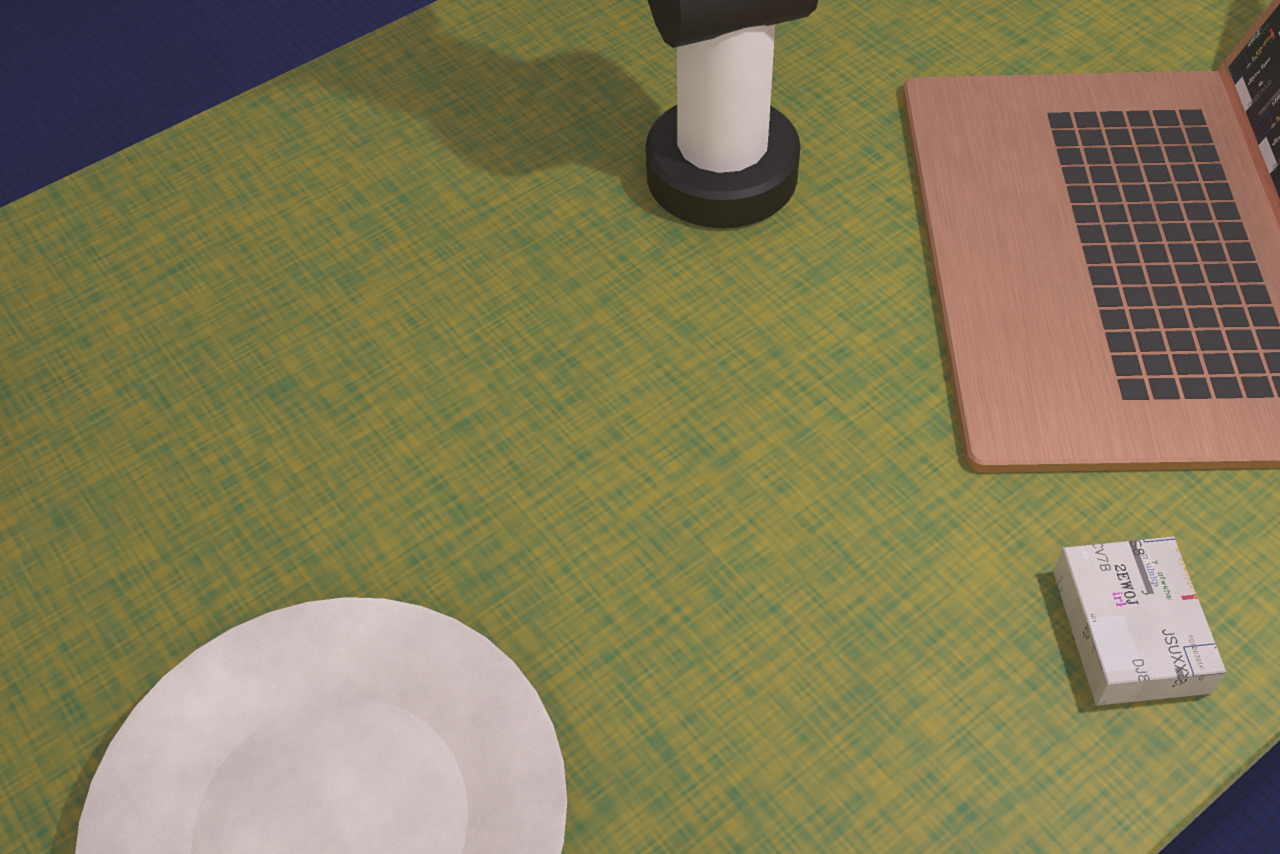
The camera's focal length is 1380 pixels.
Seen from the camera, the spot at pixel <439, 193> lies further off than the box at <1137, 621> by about 24.8 centimeters.
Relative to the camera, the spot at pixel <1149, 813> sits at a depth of 70.5 centimeters.
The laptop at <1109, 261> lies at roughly 91.4 centimeters from the camera.
